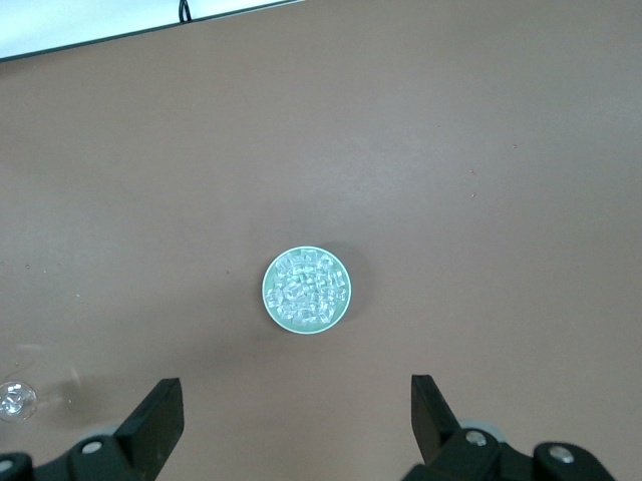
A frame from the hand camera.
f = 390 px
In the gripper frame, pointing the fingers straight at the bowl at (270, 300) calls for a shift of 0.07 m left and 0.08 m down.
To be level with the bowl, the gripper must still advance 0.43 m.
